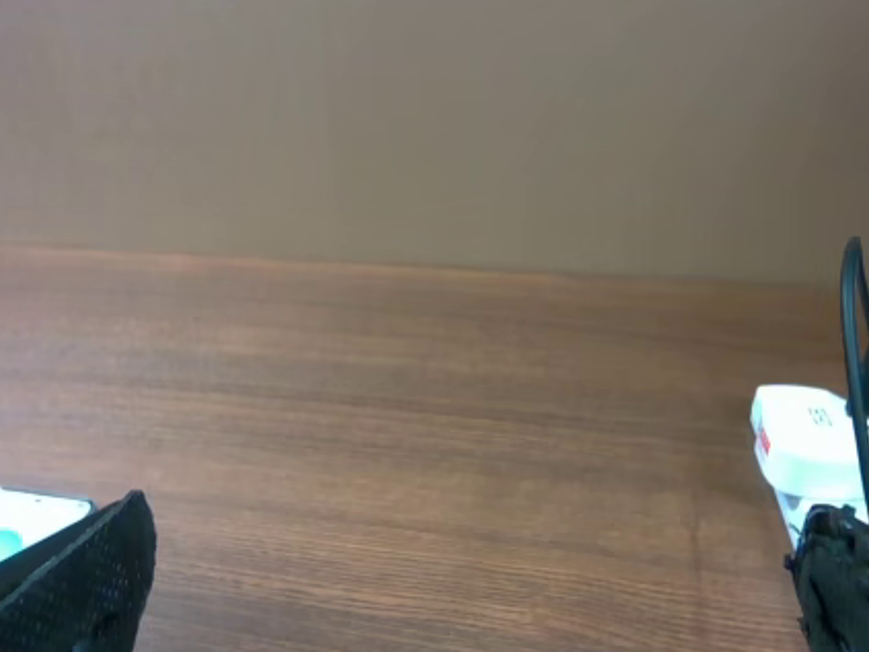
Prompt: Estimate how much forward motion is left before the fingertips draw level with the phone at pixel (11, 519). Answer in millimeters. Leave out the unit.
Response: 187

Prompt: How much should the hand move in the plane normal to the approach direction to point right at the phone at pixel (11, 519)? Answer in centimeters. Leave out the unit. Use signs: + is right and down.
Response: (-24.1, 17.7)

